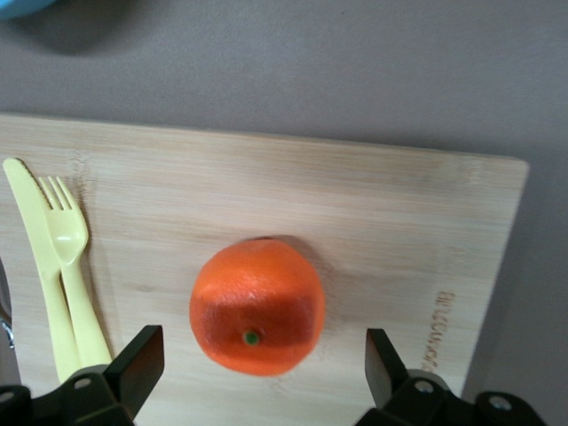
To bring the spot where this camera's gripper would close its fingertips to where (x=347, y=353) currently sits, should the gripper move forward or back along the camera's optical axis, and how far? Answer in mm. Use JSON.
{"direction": "forward", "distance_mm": 70}

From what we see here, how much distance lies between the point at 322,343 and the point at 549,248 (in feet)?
0.513

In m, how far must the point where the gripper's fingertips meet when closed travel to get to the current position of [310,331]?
0.026

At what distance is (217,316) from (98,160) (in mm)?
123

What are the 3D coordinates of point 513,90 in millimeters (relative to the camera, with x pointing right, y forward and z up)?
(126, 189, 70)

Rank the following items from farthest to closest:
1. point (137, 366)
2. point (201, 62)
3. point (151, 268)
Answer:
point (151, 268)
point (201, 62)
point (137, 366)

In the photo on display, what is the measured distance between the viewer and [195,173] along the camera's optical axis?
0.676ft

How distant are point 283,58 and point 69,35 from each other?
12.6 cm

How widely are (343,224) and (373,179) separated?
0.105 ft

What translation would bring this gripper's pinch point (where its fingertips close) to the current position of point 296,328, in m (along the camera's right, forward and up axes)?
(0.015, 0.007, 0.006)

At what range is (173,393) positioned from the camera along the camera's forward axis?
260 mm

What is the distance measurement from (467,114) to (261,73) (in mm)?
120

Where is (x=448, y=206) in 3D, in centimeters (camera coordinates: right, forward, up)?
(9.3, 19.8, 0.6)

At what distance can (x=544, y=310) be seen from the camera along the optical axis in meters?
0.225

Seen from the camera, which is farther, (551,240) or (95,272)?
(95,272)

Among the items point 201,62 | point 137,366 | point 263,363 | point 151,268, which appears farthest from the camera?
point 151,268

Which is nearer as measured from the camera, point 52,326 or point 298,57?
point 298,57

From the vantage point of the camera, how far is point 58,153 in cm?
21.0

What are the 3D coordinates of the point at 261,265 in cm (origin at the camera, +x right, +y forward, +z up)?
(-1.3, 17.5, -2.5)

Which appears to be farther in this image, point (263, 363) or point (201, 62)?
point (201, 62)

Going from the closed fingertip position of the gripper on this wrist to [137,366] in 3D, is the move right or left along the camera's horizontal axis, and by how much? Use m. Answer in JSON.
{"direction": "left", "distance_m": 0.044}

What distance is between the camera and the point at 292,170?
0.201 meters

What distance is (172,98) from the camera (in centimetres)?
20.6

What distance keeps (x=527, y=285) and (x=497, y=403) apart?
0.159m

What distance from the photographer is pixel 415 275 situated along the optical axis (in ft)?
0.698

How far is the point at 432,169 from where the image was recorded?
193mm

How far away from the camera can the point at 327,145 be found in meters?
0.195
